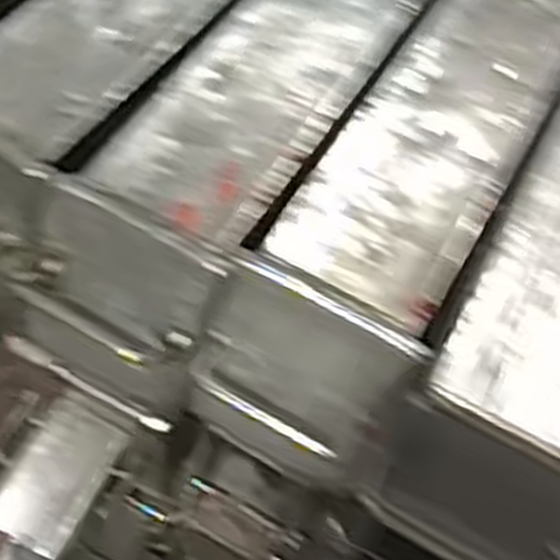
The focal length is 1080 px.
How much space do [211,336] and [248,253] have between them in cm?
4.9

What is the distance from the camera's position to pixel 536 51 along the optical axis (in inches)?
27.47

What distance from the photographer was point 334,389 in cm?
56.7

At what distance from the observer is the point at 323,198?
606mm

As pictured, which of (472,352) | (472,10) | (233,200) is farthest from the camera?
(472,10)

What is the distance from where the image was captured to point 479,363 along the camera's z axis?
0.53m

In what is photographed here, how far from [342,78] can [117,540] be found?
429 mm

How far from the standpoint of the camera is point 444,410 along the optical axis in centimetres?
49.4

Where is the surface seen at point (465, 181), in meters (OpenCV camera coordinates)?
(0.106, -0.057, 0.621)

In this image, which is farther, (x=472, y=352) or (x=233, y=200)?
(x=233, y=200)

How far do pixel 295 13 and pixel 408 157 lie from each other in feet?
0.47

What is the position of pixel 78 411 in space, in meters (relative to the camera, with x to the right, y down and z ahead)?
(-0.122, 0.079, 0.653)

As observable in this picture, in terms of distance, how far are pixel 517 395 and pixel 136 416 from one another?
22.7 centimetres

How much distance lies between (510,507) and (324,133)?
24.1 cm

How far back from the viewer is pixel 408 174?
0.62m

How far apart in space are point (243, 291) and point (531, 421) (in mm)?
158

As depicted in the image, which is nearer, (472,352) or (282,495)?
(472,352)

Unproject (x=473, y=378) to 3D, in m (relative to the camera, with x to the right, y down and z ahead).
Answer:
(0.093, 0.047, 0.523)

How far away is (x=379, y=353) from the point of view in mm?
552

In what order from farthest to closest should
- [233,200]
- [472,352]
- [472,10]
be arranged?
[472,10] → [233,200] → [472,352]

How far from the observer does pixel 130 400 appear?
619mm

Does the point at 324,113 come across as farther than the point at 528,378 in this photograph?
Yes

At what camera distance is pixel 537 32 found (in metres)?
0.71
